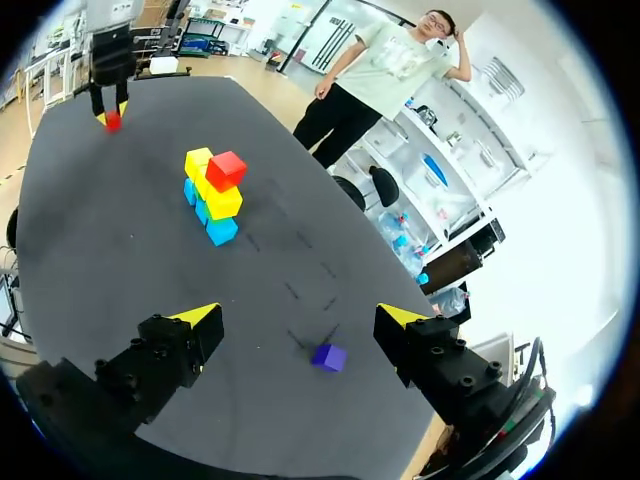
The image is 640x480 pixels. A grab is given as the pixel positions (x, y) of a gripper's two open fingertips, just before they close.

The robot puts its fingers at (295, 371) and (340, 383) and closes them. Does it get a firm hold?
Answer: No

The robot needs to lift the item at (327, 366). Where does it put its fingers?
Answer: [[319, 333], [330, 382]]

